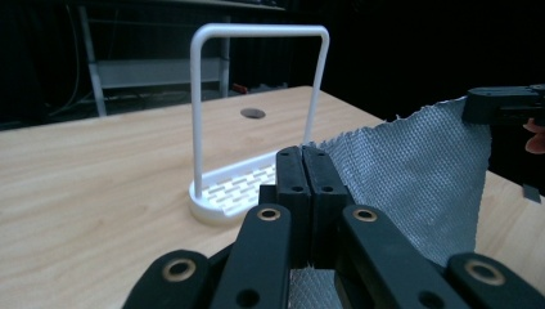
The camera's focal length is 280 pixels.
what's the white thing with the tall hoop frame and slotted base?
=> It looks like a small white rack or stand.
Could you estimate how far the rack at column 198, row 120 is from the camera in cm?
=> About 25.3 centimetres.
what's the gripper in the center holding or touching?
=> a grey cloth
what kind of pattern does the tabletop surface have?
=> light wood grain
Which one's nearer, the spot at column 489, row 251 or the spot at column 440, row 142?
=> The spot at column 440, row 142.
